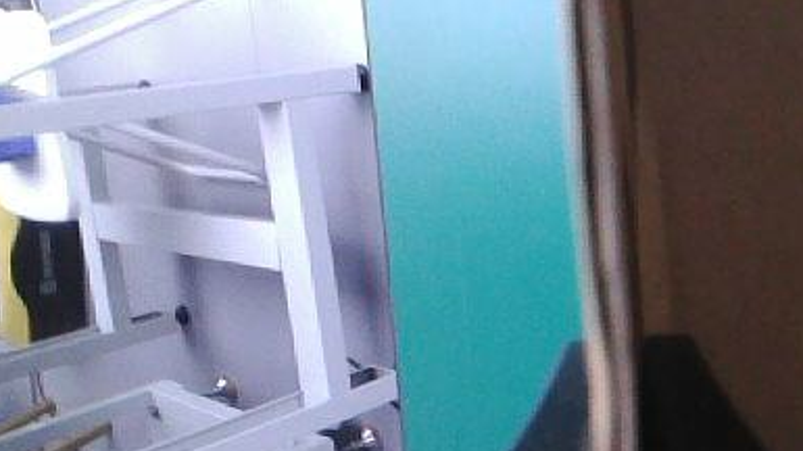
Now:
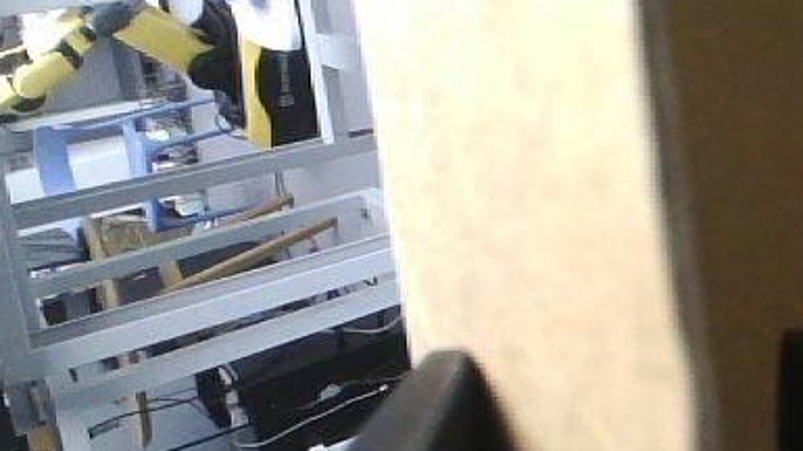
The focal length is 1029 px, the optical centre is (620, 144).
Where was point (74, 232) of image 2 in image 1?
out of view
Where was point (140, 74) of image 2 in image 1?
out of view
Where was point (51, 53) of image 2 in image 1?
out of view
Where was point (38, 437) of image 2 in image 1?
out of view
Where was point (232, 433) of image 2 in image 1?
out of view
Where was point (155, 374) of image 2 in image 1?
out of view
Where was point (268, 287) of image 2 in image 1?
out of view
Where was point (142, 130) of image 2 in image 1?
out of view
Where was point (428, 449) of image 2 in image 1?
on the gripper
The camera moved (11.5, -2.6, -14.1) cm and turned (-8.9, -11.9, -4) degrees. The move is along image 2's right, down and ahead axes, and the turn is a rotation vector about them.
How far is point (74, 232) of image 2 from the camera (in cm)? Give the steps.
Match in image 1: out of view, so can't triangulate
Depth by eye ≈ 341.1 cm
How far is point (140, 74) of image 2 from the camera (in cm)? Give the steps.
Match in image 1: out of view, so can't triangulate
Depth by eye ≈ 391.9 cm
